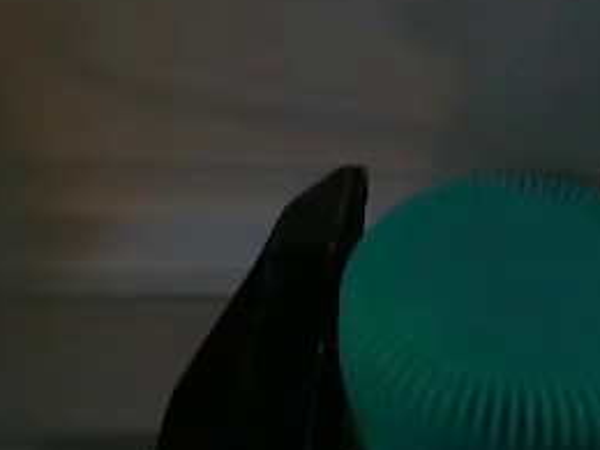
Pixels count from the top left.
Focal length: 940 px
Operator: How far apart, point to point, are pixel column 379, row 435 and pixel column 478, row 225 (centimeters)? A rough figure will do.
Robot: 2
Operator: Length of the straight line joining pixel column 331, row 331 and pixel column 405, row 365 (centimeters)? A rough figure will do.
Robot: 1
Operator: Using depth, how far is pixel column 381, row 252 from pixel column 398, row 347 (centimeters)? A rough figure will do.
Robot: 1
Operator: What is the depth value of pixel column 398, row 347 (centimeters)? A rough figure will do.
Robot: 7
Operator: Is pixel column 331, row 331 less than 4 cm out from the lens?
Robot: No.
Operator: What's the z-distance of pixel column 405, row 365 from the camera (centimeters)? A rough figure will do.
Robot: 7
